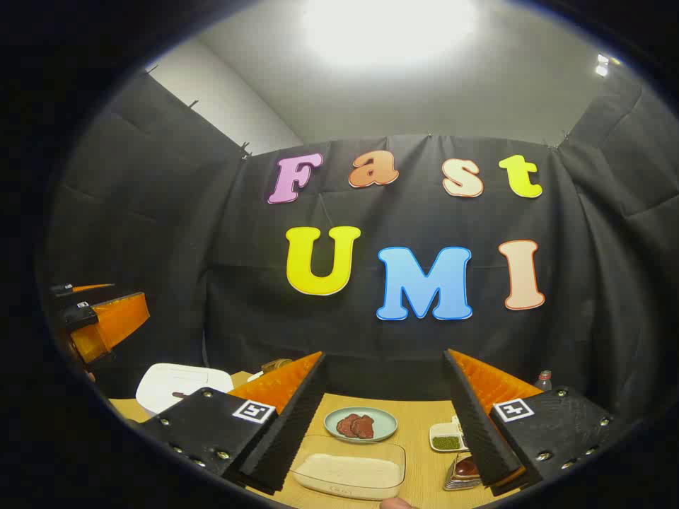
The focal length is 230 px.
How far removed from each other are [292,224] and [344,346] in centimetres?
61.0

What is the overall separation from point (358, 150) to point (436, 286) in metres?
0.864

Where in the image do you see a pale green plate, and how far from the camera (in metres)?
(383,418), 0.492 metres

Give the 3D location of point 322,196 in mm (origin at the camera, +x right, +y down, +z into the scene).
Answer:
(-86, -296, 1009)

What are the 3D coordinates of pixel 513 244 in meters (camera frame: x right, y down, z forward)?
(0.662, -0.050, 0.690)

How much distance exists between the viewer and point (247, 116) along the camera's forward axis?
5.727 feet

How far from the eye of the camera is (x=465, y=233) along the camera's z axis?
77.8 centimetres

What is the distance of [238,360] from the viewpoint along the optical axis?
0.835 meters

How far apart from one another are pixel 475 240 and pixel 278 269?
804 mm

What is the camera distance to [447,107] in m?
1.641

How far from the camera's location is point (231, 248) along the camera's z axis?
99.3cm

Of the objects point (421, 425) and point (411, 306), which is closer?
point (421, 425)

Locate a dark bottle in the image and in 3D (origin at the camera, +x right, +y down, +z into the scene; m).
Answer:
(544, 380), at (0.447, 0.339, 0.274)

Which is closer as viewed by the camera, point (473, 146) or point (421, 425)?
point (421, 425)

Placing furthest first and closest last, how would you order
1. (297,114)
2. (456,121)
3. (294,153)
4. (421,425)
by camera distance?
(297,114) → (456,121) → (294,153) → (421,425)

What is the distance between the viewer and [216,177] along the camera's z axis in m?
1.091

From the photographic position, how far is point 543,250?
2.086ft

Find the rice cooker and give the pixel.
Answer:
(174, 385)

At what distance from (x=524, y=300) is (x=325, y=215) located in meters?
0.895

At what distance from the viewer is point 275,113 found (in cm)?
207.1
